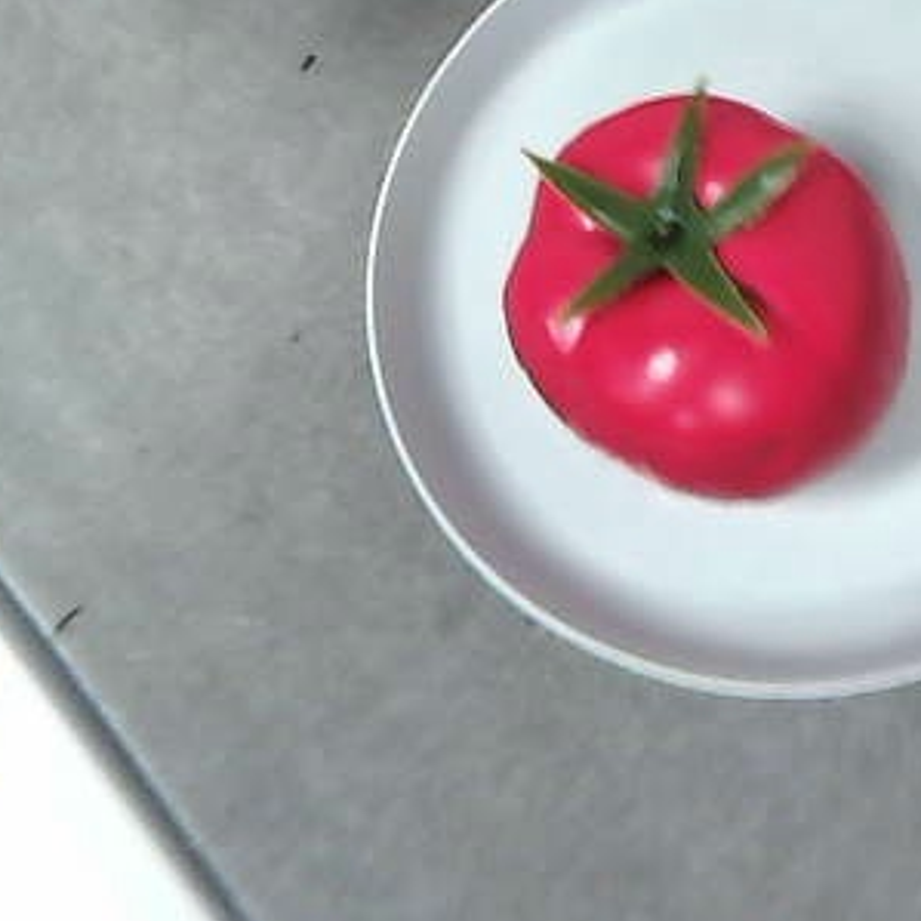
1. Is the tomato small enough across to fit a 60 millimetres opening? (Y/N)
N
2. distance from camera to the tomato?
The depth is 255 millimetres.
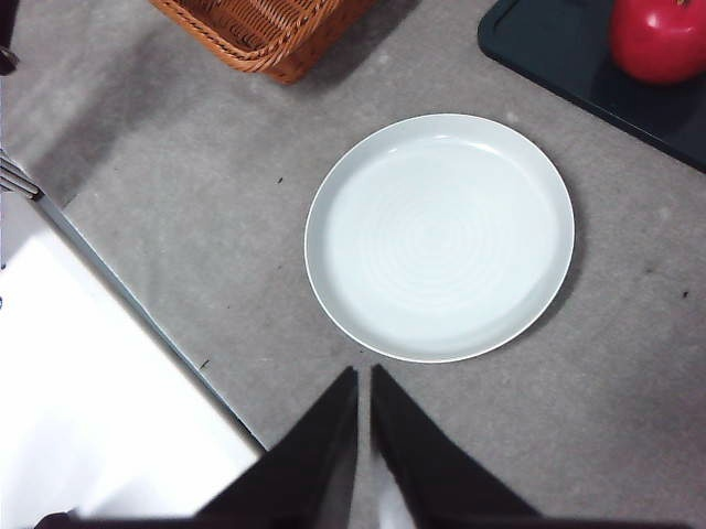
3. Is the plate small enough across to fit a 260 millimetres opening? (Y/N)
Y
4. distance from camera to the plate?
The depth is 361 millimetres.
